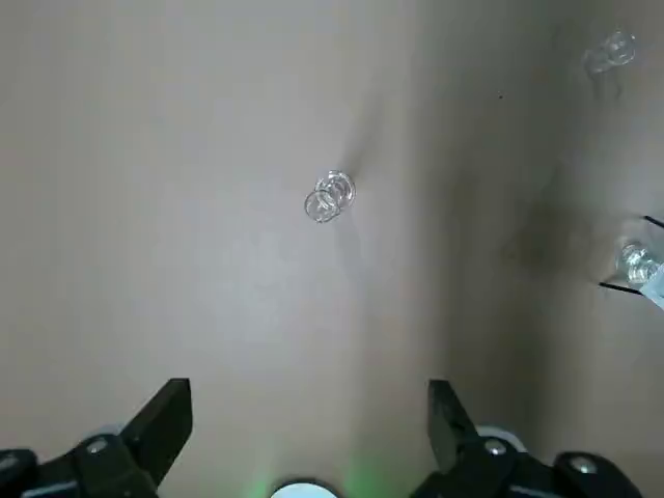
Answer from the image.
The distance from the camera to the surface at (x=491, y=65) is 55 centimetres.
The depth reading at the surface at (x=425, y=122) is 57 centimetres.
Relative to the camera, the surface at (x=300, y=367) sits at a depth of 66 centimetres.
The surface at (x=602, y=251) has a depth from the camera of 60 centimetres.
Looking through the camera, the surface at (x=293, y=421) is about 68 centimetres away.
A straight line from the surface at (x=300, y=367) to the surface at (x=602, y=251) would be 50 centimetres long.
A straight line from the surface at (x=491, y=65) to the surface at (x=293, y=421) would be 63 centimetres long.
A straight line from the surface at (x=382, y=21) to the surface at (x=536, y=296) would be 46 centimetres long.
